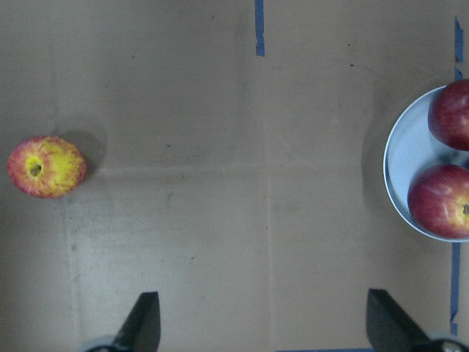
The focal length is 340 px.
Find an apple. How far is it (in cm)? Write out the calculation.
Location: (46, 165)
Edge pixels: (46, 136), (46, 197)
Span in pixels = 197 - 136 = 61 px
Actual span ≈ 6.6 cm
Distance = focal length × actual span / span in pixels = 340 × 6.6 / 61 = 36.8 cm
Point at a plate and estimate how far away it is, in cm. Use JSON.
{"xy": [412, 149], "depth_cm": 40.7}
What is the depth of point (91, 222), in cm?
42.1
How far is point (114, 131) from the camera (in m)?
0.413
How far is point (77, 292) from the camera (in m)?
0.427
